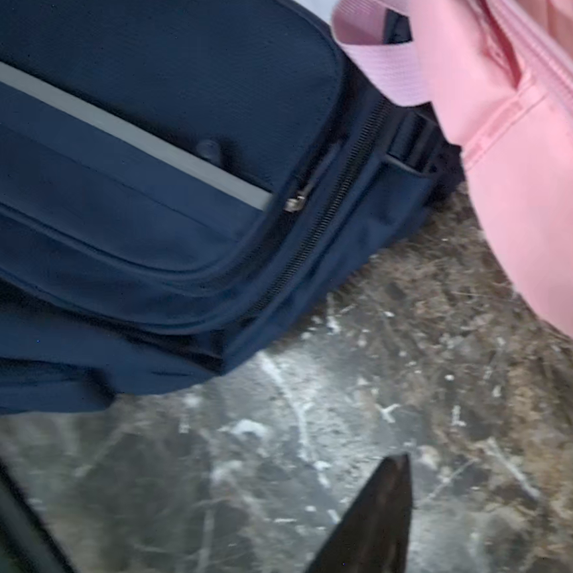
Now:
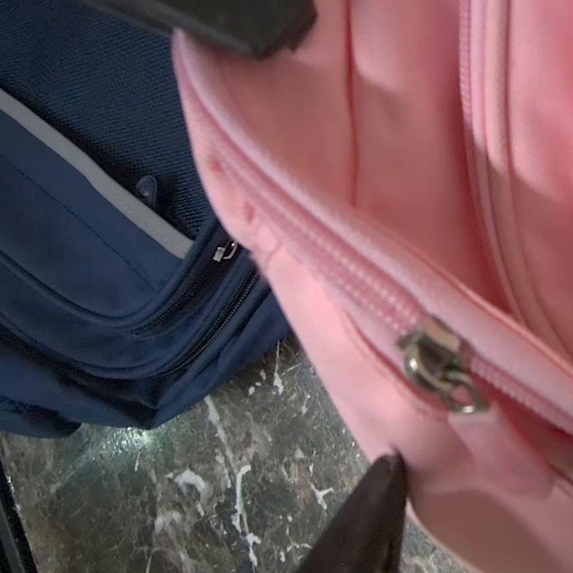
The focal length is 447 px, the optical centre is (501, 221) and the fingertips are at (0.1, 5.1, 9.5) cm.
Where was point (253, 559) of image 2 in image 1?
[325, 482]
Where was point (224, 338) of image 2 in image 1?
[296, 281]
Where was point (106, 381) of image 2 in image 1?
[169, 338]
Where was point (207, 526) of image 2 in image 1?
[272, 465]
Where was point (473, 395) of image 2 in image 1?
out of view
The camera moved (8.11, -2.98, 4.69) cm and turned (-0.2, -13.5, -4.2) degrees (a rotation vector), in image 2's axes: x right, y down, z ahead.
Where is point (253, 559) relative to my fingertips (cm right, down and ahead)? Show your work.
Same point in image 1: (325, 482)
Lens distortion: small
Without the rotation = (325, 482) rotated by (0.2, 13.5, 4.2) degrees = (421, 454)
Parallax in x = 421 − 253 = 168 px
Pixels from centre = 421 − 501 = -80 px
Depth = (focal length × move right − pixels from centre × move ahead) ÷ parallax = (447 × 8.11 − (-80) × 4.69) ÷ 168 = (3625.17 − (-375.2)) ÷ 168 = 4000.37 ÷ 168 = 23.8 cm
Right of the camera ≈ -13.3 cm
Down from the camera ≈ 16.8 cm
Offset = (right, down, depth) − fingertips = (-13.3, 16.8, 23.8) − (0.1, 5.1, 9.5) = (-13.4, 11.7, 14.3) cm
Would closing now pinch that exact spot? no
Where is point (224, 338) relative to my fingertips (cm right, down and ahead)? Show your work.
Same point in image 1: (296, 281)
Lens distortion: small
Without the rotation = (296, 281) rotated by (0.2, 13.5, 4.2) degrees = (410, 265)
Parallax in x = 410 − 224 = 186 px
Pixels from centre = 410 − 501 = -91 px
Depth = (focal length × move right − pixels from centre × move ahead) ÷ parallax = (447 × 8.11 − (-91) × 4.69) ÷ 186 = (3625.17 − (-426.79)) ÷ 186 = 4051.96 ÷ 186 = 21.8 cm
Right of the camera ≈ -13.6 cm
Down from the camera ≈ 5.3 cm
Offset = (right, down, depth) − fingertips = (-13.6, 5.3, 21.8) − (0.1, 5.1, 9.5) = (-13.7, 0.2, 12.3) cm
Would closing now pinch that exact spot? no
